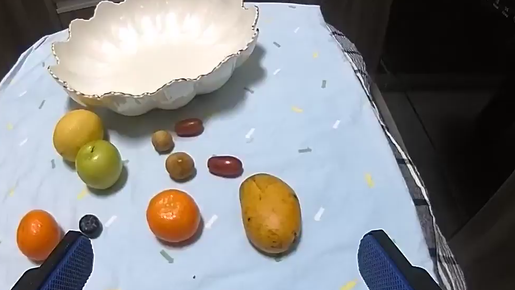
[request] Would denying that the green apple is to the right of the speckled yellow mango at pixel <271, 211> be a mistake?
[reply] no
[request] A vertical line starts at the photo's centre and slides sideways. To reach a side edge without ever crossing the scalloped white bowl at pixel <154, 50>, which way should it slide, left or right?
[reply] right
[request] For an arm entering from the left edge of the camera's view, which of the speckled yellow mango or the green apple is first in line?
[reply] the green apple
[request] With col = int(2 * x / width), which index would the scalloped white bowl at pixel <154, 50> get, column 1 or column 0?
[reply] column 0
